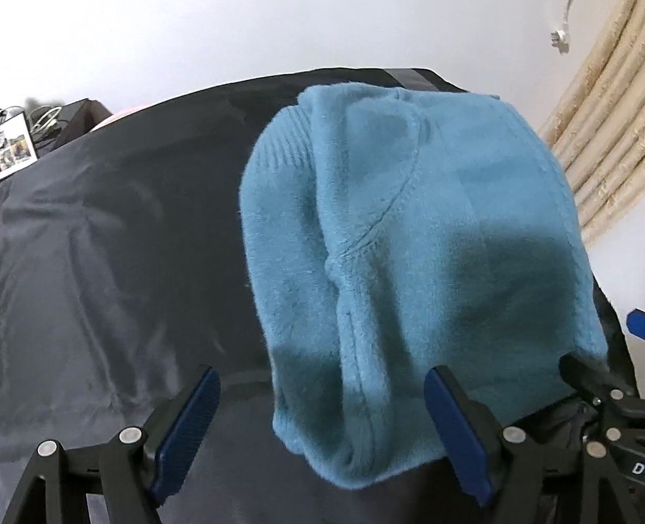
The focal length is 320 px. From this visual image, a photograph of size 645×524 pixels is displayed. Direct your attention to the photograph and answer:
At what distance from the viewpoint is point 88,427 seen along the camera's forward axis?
5.24 inches

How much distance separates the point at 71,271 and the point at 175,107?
20.6 cm

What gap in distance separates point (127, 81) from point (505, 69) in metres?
0.95

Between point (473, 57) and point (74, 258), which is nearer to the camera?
point (74, 258)

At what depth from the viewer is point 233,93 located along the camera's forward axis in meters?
0.30

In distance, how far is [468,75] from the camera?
0.62 m

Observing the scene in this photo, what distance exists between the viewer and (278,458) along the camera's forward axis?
15.0 centimetres

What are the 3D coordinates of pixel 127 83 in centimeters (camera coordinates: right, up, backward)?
(-50.4, 47.6, -62.2)

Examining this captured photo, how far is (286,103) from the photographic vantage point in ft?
0.96

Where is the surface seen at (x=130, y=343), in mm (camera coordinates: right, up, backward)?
(-122, -50, -171)

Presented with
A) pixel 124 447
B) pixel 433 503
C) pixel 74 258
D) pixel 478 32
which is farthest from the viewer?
pixel 478 32

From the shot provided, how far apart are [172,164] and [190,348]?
165 millimetres

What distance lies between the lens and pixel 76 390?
144 mm

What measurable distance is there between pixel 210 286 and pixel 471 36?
2.428 feet

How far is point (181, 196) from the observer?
0.23 meters

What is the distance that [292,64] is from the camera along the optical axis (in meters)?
0.64

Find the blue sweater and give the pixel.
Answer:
(409, 241)

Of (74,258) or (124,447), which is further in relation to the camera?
(74,258)
